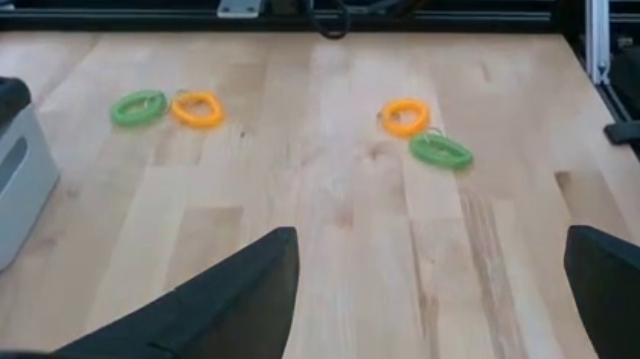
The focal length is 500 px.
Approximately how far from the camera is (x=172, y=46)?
1.967 ft

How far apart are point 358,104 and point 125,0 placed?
0.35 m

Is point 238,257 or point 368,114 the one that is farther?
point 368,114

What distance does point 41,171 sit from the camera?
0.43 m

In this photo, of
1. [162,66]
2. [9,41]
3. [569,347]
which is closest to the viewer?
[569,347]

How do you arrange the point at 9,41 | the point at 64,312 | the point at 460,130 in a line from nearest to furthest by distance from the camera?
the point at 64,312
the point at 460,130
the point at 9,41

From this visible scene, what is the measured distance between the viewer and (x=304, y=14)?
613mm

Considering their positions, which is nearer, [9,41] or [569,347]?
[569,347]

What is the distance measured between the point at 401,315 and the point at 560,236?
151 millimetres

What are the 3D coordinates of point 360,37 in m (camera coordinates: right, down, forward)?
(0.051, -0.177, 0.603)

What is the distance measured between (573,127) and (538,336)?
0.24 metres

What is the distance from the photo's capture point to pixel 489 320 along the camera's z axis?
0.34 meters

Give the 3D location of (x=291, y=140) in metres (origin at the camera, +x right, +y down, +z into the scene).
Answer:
(-0.026, -0.038, 0.480)

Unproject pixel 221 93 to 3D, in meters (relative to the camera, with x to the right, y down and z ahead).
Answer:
(-0.102, -0.092, 0.535)

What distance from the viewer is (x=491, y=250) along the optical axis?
1.253 feet

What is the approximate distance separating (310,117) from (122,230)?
0.650 feet

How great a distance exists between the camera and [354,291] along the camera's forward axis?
0.37m

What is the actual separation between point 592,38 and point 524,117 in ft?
0.48

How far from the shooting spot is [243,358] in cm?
8.0

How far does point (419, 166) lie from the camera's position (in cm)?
44.8

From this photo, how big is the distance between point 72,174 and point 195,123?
0.11m

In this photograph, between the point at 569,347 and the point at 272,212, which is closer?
the point at 569,347

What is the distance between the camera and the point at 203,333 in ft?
0.22
